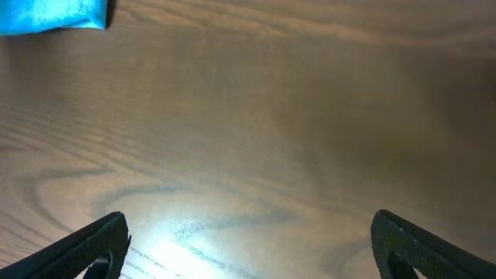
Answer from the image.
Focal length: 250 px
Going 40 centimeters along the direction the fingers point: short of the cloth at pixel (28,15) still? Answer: No
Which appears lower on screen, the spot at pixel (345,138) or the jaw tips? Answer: The jaw tips
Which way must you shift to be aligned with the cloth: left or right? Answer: Left
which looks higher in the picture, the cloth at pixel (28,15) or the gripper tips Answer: The cloth at pixel (28,15)
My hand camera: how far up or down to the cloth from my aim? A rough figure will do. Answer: 8 centimeters up
